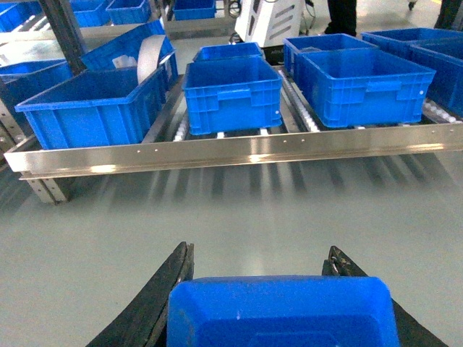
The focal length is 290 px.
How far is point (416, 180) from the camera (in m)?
1.260
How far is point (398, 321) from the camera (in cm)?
6.5
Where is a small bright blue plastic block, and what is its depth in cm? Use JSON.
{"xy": [283, 311], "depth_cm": 5.9}
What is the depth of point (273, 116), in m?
1.000
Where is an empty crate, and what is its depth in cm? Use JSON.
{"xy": [234, 96], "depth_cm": 93.0}
